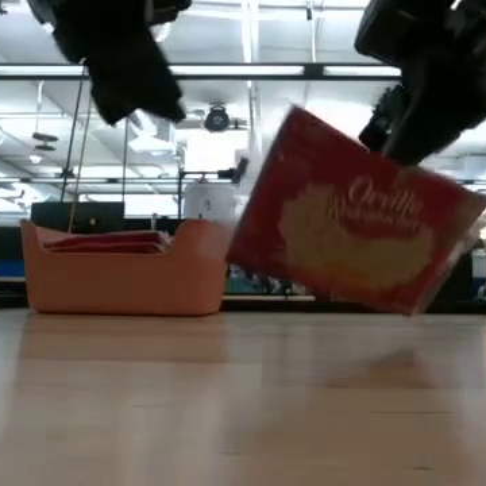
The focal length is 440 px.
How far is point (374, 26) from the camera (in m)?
0.32
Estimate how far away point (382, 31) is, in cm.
32.3
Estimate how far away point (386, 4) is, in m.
0.30
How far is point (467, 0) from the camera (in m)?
0.26
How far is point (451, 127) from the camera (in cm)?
28.8
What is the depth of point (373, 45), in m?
0.34
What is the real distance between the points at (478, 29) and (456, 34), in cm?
2.7
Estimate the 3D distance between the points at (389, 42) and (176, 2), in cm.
16.9
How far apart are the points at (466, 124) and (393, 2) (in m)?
0.10
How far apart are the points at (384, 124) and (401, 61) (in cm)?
5.9
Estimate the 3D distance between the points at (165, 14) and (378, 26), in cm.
17.3
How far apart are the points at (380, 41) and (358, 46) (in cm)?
1.7
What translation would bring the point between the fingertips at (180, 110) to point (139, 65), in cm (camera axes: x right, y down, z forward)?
-2.3, -2.3, -1.8
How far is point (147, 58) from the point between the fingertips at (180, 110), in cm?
3.7
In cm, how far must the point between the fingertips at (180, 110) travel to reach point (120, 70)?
4.4
